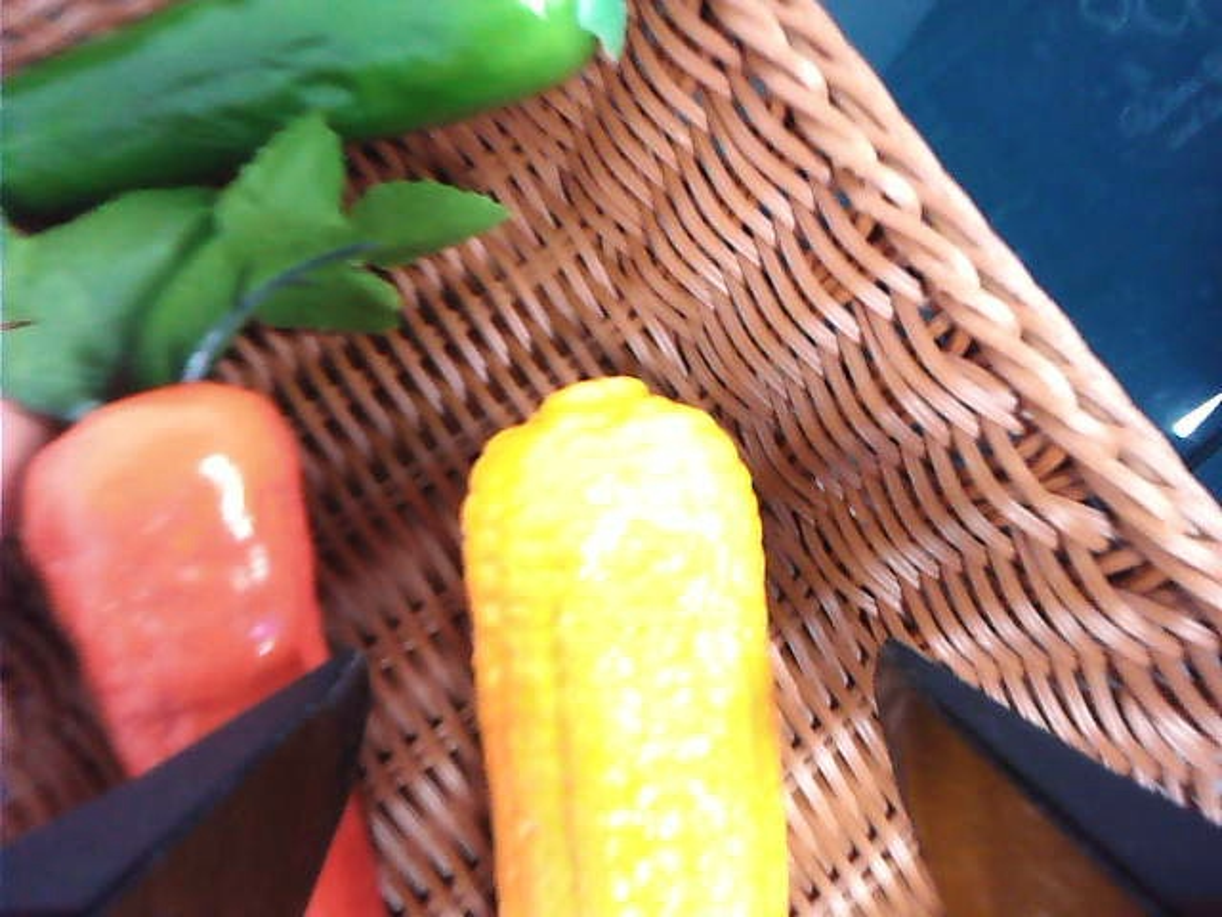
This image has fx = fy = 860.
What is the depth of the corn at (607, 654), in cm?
13.3
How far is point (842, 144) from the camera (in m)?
0.134
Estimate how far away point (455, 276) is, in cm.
17.9
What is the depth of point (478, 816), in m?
0.165
